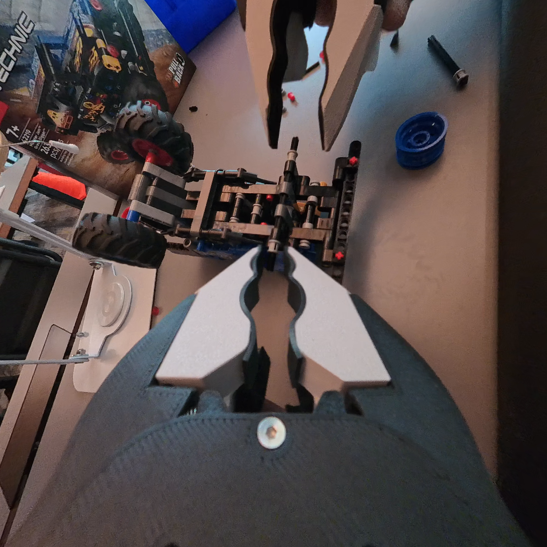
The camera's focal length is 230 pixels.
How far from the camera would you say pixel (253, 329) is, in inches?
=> Around 3.1 inches
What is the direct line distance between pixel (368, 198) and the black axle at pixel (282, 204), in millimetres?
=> Around 84 millimetres
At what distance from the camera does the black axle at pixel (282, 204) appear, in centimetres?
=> Around 14.4 centimetres
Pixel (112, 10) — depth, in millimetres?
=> Around 301 millimetres
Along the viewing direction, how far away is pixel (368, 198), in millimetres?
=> Around 185 millimetres
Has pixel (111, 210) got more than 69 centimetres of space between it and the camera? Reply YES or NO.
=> NO
